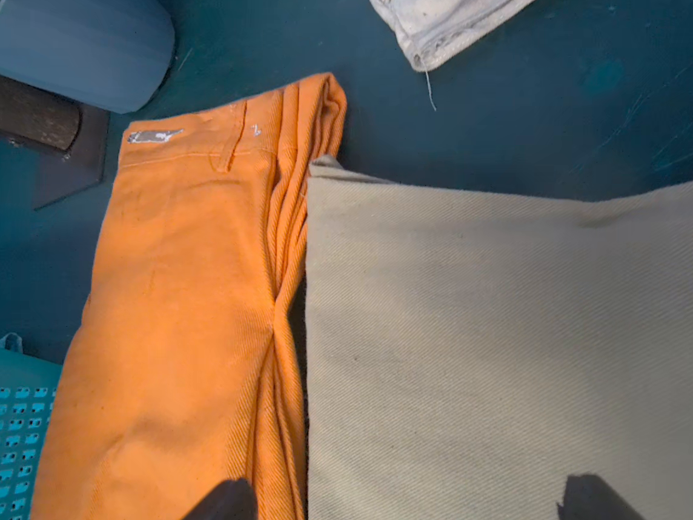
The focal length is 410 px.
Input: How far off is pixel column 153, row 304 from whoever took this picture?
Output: Around 30.5 cm
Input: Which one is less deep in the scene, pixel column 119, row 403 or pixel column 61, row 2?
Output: Pixel column 119, row 403
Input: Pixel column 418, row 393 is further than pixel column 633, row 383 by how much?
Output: Around 3.9 cm
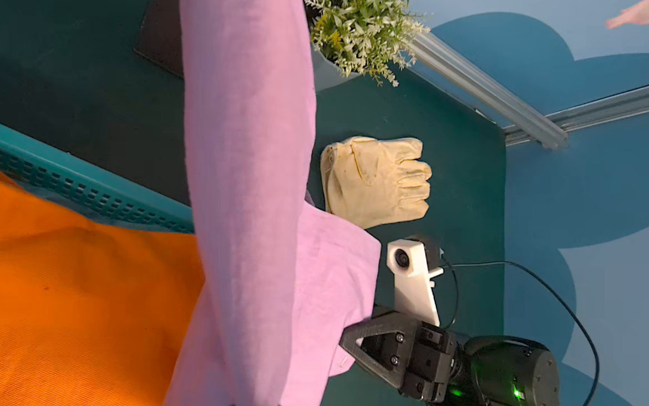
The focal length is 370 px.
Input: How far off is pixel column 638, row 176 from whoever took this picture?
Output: Around 78.6 cm
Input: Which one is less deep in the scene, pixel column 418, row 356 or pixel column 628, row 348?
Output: Pixel column 418, row 356
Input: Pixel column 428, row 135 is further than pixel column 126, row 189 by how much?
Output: Around 42.9 cm
